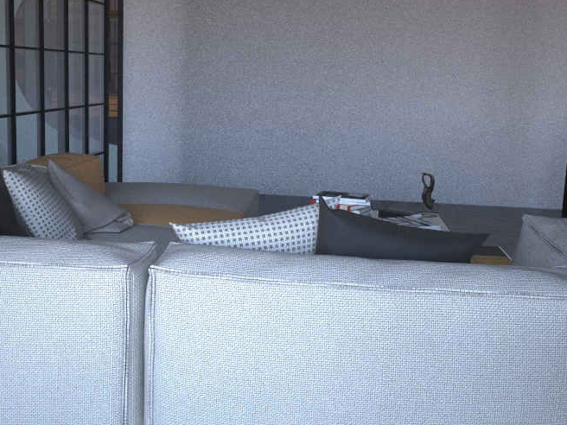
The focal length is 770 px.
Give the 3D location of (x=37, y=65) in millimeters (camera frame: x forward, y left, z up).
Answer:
(4521, 1472, 882)

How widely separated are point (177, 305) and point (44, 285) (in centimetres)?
32

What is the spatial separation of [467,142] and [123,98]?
122 inches

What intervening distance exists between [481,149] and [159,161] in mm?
2884

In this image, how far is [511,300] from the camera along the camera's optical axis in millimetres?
1725

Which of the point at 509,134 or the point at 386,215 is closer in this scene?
the point at 386,215

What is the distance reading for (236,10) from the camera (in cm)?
671

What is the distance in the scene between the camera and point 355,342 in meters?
1.73

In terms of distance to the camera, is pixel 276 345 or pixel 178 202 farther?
pixel 178 202

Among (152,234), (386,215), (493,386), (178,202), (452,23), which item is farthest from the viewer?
(452,23)

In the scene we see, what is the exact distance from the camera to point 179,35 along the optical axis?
6784 millimetres

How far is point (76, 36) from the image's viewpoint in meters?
5.17

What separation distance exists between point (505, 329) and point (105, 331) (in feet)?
2.98

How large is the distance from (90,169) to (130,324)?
2.21m

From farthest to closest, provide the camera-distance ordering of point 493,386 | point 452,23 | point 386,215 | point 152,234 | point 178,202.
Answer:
1. point 452,23
2. point 178,202
3. point 386,215
4. point 152,234
5. point 493,386

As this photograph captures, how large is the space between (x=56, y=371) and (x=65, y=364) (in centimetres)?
3

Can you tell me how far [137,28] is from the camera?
680 centimetres

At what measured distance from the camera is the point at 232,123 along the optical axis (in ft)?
22.6

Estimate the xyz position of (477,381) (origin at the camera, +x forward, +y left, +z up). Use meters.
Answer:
(1.72, -0.43, -0.37)

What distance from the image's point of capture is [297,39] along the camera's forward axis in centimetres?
672

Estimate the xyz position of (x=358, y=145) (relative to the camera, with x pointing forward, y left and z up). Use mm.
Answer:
(6848, -663, 597)

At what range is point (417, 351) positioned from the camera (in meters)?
1.72

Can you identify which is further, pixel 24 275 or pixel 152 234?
pixel 152 234
